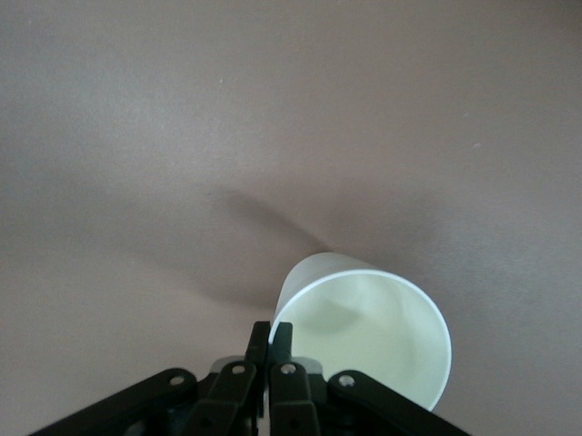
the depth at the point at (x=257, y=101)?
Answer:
0.228m
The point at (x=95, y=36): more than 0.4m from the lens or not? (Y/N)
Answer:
N
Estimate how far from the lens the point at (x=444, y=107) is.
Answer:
0.234m
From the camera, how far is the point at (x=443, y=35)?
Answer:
0.228m
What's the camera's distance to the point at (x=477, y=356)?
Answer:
0.259m
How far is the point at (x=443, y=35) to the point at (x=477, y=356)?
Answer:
0.227m
